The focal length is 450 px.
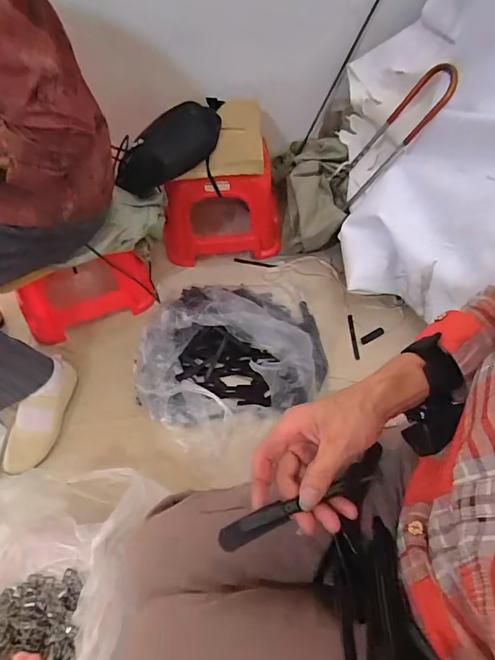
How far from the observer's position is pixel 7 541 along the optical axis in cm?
62.0

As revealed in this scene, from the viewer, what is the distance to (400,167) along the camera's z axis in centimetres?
110.4

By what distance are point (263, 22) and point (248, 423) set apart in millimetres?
1014

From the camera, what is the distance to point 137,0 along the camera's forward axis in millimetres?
1068

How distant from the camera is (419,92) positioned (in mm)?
1148

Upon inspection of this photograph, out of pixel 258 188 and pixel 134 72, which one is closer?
pixel 258 188

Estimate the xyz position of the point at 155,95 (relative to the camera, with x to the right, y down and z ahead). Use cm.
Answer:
(-33.1, -83.8, 159.9)

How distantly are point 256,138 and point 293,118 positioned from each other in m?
0.556

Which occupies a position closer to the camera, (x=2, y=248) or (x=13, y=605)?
(x=13, y=605)

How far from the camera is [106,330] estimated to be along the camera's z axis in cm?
111.5

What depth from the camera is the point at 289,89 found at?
58.93 inches

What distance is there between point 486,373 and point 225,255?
1.017 m

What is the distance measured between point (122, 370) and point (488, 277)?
836 mm

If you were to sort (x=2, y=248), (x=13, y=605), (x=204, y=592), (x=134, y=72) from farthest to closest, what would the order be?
(x=134, y=72) → (x=2, y=248) → (x=13, y=605) → (x=204, y=592)

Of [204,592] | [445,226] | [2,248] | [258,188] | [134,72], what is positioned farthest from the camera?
[134,72]

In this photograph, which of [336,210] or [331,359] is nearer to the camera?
[331,359]

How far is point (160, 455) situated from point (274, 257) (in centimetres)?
63.5

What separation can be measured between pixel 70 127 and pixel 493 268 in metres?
0.830

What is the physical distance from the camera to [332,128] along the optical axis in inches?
53.98

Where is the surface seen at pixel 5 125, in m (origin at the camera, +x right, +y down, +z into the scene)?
(-0.339, -0.286, 0.625)

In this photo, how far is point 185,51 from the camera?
1.317 metres

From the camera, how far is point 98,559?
0.601m

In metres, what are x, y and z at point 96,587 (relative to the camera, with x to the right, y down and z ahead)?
(-0.200, 0.342, 0.593)
